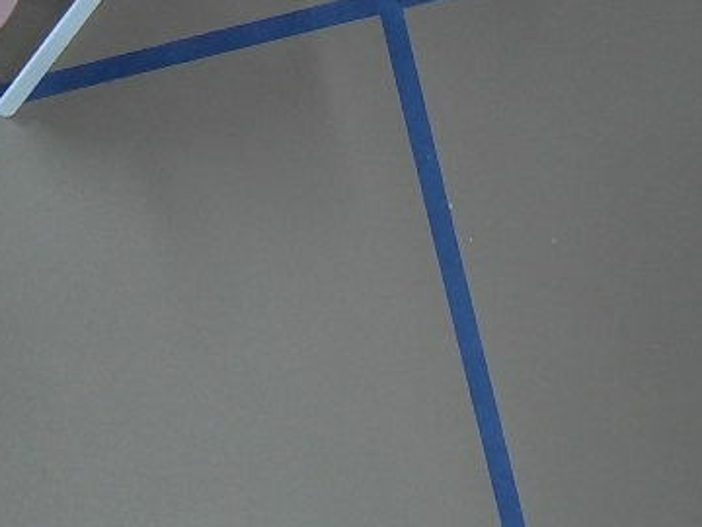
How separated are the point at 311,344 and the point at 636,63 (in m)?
0.18

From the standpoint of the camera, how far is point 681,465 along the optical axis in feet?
1.22

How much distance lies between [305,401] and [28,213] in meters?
0.14

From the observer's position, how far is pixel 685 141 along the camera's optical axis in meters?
0.37

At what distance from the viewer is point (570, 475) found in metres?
0.38

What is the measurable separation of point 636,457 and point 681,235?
9.7cm

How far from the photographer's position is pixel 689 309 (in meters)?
0.37

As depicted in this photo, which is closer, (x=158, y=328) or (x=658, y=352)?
(x=658, y=352)

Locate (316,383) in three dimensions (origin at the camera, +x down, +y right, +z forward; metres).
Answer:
(0.052, -0.015, 0.393)

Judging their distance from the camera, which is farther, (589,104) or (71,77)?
(71,77)

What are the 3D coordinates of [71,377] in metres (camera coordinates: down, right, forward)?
(0.050, -0.120, 0.407)

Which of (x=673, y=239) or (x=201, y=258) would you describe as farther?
(x=201, y=258)

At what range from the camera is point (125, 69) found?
0.41 meters

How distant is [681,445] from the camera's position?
37.3 centimetres

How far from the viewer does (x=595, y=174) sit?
37.9cm

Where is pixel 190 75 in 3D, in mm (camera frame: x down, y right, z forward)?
(-80, -67, 402)

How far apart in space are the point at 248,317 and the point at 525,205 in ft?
0.42

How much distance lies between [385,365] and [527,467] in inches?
2.97

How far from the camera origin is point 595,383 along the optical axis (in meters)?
0.38

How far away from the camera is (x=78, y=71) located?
0.41 m
